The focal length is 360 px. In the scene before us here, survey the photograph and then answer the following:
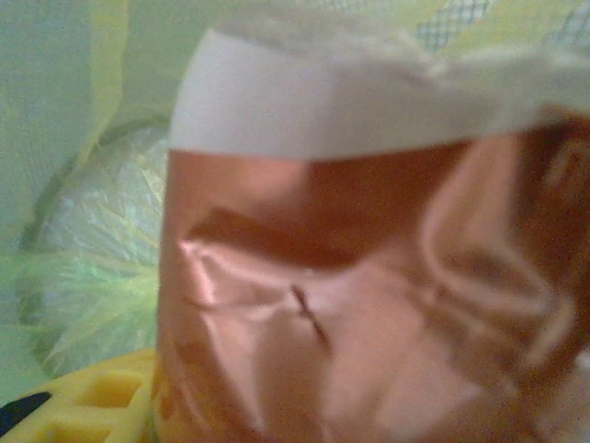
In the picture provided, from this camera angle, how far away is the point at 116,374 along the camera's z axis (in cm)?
6.9

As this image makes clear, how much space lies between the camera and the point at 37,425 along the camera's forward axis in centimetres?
5.4

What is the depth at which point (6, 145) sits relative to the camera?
247 mm

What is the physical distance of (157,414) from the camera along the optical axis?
2.30 inches

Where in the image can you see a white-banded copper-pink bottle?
(369, 277)

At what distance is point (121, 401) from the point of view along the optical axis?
0.206 feet
